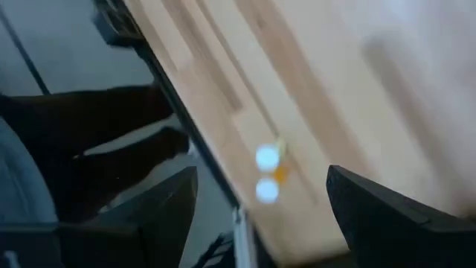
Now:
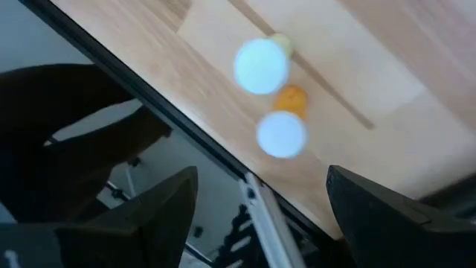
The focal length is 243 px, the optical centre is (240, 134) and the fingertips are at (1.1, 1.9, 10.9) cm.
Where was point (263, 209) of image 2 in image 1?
[243, 232]
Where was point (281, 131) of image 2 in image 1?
[269, 189]
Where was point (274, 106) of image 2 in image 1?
[268, 174]
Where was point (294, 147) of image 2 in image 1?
[272, 200]
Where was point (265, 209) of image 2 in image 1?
[245, 232]
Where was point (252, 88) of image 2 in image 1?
[262, 165]
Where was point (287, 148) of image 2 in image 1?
[268, 200]
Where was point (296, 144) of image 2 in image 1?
[273, 199]
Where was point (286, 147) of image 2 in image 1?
[268, 199]
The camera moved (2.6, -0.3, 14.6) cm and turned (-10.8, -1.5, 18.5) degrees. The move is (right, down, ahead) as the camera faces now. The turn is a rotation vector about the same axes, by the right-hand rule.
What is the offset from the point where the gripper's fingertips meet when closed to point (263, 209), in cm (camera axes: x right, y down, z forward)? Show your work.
In image 1: (243, 232)
Lens distortion: small
With the camera's turn undone = (243, 232) rotated by (10.8, 1.5, -18.5) degrees = (271, 176)
Shift in y = 176 - 209 = -33 px
Pixels from centre = 176 - 134 = 42 px
Depth = (focal length · move down - pixels from centre · move ahead) / shift = (243 · (-0.3) - 42 · 14.6) / (-33) = (-72.9 - 613.2) / (-33) = -686.1 / (-33) = 20.8 cm
Right of the camera = (x - centre x) · depth / focal length = (263 - 240) · 20.8 / 243 = 2.0 cm
Down from the camera = (y - centre y) · depth / focal length = (209 - 134) · 20.8 / 243 = 6.4 cm
From the fingertips = (right, down, depth) - fingertips = (2.0, 6.4, 20.8) - (1.1, 1.9, 10.9) = (0.9, 4.5, 9.9) cm
Is that point where the fingertips would close? no
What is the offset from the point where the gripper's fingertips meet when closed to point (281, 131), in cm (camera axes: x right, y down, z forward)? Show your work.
In image 1: (269, 189)
Lens distortion: small
With the camera's turn undone = (269, 189) rotated by (10.8, 1.5, -18.5) degrees = (283, 130)
Shift in x = 283 - 281 = 2 px, too small to triangulate
Depth by eye ≈ 12.4 cm
Right of the camera = (x - centre x) · depth / focal length = (281 - 240) · 12.4 / 243 = 2.1 cm
Down from the camera = (y - centre y) · depth / focal length = (131 - 134) · 12.4 / 243 = -0.2 cm
From the fingertips = (right, down, depth) - fingertips = (2.1, -0.2, 12.4) - (1.1, 1.9, 10.9) = (1.0, -2.1, 1.5) cm
Is that point where the fingertips would close? no
